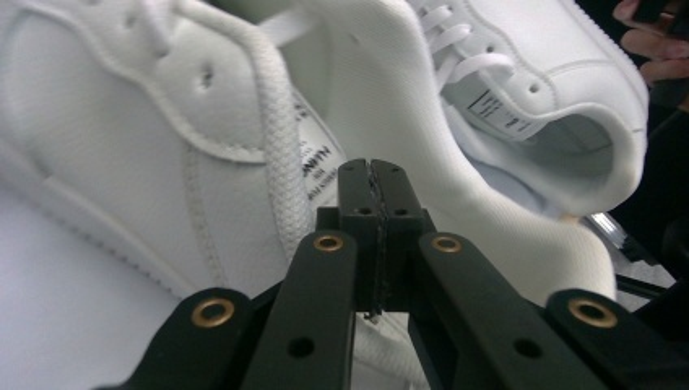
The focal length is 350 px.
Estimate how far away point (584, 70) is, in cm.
19.1
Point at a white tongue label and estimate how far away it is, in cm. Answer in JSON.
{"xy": [494, 114], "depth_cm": 20.3}
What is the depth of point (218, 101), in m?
0.096
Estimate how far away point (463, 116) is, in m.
0.224
